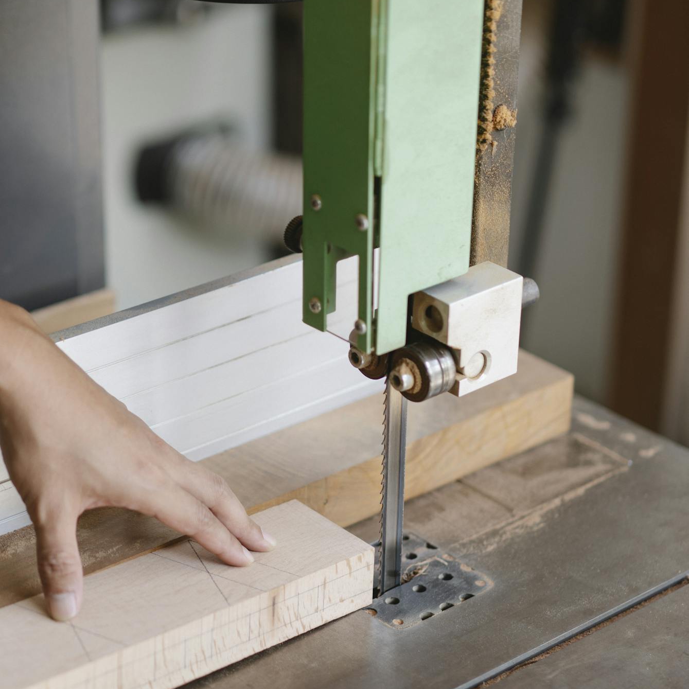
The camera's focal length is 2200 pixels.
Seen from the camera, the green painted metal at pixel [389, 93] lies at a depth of 1.2 m.
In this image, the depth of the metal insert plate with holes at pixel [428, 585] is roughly 1.4 m.
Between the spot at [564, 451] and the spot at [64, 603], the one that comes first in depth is the spot at [64, 603].
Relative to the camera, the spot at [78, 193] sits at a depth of 1.6 m.
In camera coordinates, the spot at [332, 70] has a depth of 1.2 m.
